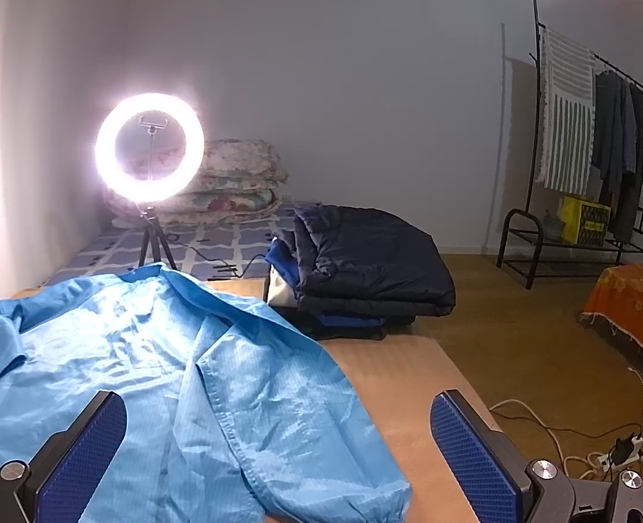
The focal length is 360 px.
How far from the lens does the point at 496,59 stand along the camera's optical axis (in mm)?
2011

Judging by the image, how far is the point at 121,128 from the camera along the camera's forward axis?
0.911m

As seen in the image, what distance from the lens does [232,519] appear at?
0.895 ft

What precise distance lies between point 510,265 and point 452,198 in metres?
0.674

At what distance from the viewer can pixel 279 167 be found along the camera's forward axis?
1.909 metres

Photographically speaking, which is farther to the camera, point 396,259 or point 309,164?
point 309,164

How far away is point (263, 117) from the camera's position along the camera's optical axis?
1.844m

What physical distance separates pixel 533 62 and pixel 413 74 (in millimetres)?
1044

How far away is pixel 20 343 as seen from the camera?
1.545ft

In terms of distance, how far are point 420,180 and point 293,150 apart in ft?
2.701

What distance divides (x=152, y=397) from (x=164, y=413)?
0.040 meters

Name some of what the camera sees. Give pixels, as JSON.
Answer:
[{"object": "clothes rack", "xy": [581, 144]}]

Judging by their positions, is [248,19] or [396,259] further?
[248,19]

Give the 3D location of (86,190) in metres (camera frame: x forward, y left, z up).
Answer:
(1.423, 1.075, 0.354)

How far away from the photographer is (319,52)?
5.903ft

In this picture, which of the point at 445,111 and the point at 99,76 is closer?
the point at 99,76

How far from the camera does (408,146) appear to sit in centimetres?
210.7

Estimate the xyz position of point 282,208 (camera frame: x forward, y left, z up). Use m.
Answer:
(2.027, 0.215, 0.299)
